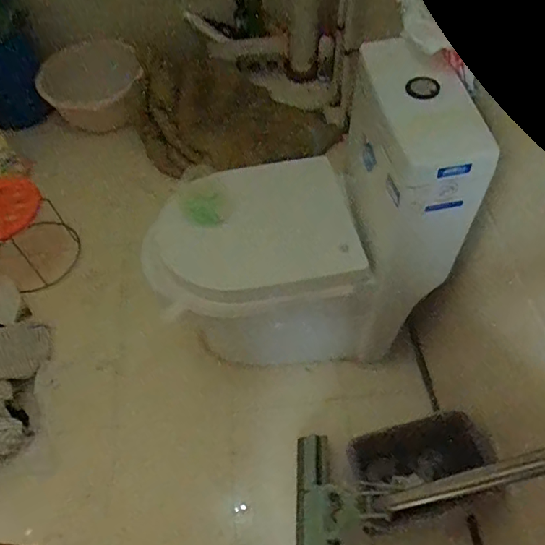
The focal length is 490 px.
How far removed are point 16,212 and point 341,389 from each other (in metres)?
0.982

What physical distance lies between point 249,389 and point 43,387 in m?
0.538

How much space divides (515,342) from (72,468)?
1.101 meters

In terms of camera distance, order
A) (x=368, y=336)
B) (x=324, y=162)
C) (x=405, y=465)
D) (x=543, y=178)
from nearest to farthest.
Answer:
(x=543, y=178) < (x=405, y=465) < (x=324, y=162) < (x=368, y=336)

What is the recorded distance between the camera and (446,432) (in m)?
0.993

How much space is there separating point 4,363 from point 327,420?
32.54 inches

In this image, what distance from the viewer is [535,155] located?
772mm

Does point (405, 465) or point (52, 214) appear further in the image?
point (52, 214)

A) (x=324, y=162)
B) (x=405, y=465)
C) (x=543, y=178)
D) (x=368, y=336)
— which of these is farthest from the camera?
(x=368, y=336)

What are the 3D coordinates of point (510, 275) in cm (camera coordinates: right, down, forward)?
(40.2, 0.4, 82.9)

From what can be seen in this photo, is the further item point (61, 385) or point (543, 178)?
point (61, 385)

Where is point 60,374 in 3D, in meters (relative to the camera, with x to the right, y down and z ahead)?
(-0.551, 0.266, 1.275)

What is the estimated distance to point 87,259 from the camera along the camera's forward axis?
144.7 centimetres

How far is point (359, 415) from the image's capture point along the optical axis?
131.2 centimetres

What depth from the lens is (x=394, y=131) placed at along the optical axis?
904 millimetres

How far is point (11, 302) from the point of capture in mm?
1415

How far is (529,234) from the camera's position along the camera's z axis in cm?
79.3

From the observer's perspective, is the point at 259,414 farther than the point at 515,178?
Yes

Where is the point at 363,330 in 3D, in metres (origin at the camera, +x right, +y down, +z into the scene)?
(0.240, 0.153, 1.291)

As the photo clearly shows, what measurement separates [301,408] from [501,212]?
784 mm

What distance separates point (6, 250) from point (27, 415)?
0.456 metres

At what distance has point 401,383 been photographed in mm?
1265

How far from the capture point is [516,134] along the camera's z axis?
0.796 meters
